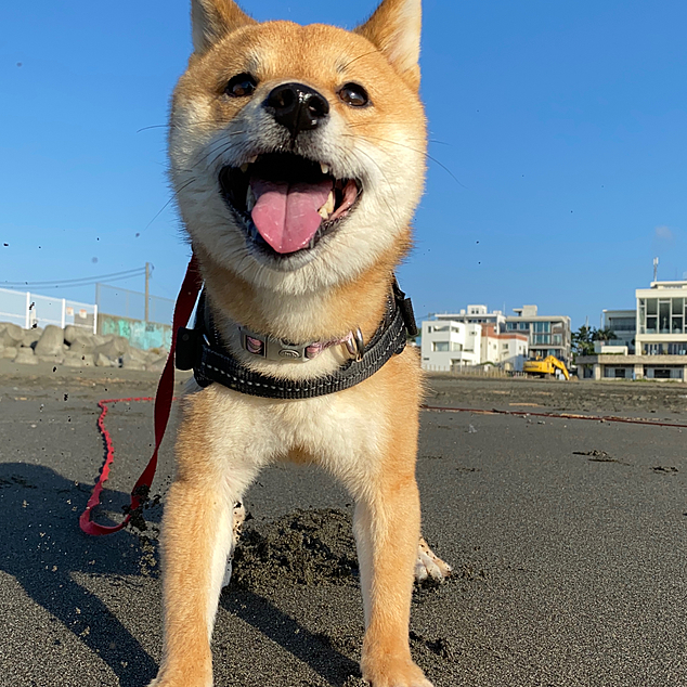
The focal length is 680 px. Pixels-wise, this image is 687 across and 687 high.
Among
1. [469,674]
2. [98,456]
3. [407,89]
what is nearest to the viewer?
[469,674]

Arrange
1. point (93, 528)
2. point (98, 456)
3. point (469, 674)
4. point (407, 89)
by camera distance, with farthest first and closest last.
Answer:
1. point (98, 456)
2. point (93, 528)
3. point (407, 89)
4. point (469, 674)

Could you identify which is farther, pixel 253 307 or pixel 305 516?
pixel 305 516

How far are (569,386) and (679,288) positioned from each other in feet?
169

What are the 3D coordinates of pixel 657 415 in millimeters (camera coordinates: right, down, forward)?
(5614, 1287, 12046)

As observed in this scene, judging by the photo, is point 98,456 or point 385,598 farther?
point 98,456

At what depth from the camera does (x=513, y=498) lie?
4.54 meters

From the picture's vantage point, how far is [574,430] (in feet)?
28.3

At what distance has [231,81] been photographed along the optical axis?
2.44 metres

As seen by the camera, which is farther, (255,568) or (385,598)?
(255,568)

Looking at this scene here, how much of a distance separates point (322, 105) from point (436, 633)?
1.90 metres

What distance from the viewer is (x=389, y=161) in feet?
7.74

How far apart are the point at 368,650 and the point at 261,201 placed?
147 centimetres

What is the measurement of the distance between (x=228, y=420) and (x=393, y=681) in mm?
965

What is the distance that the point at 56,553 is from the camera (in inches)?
130

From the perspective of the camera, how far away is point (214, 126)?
2.37 meters

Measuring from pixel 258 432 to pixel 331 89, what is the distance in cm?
124

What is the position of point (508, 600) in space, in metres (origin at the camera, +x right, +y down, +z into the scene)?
(0.67, 1.04, 2.77)

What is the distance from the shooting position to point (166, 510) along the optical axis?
2329mm

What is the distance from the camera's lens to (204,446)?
233 cm

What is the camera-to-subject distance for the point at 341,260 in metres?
2.27

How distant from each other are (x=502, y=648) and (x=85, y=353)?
23.5 meters

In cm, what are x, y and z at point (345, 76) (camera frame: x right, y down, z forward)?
(1, -98, 247)
